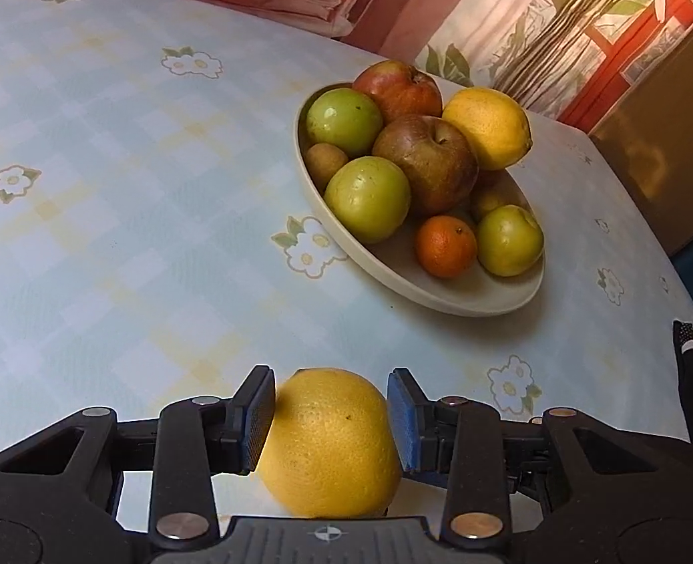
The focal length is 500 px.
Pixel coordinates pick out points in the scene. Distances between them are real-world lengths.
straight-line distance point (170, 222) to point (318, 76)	20.9cm
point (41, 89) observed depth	23.6cm
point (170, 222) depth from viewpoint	23.7cm
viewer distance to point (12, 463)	6.8cm
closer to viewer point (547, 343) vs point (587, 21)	Point (547, 343)
